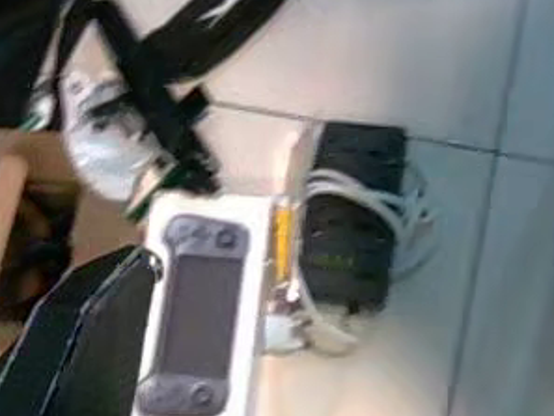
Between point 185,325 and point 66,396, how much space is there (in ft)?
2.18

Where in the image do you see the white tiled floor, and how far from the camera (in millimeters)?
(476, 196), 768 millimeters

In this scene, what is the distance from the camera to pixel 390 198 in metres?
0.73

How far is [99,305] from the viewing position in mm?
91

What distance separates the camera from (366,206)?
2.382 feet

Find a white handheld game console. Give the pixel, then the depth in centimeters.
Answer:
[194,321], 73.3 centimeters

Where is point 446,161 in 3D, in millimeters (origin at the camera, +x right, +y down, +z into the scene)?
(178, -49, 783)

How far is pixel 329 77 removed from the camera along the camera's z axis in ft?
2.72

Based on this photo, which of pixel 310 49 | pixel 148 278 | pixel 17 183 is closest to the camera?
pixel 148 278

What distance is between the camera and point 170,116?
77.4cm

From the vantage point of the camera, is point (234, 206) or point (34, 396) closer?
point (34, 396)

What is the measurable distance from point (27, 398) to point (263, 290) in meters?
0.67

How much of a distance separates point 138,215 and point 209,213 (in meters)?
0.07

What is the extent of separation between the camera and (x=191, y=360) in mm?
723

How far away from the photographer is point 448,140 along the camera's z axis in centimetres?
79.0

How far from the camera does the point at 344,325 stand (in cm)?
75.8

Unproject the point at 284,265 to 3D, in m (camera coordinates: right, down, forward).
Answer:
(0.008, 0.055, 0.736)

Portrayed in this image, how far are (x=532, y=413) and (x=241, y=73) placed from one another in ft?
1.51
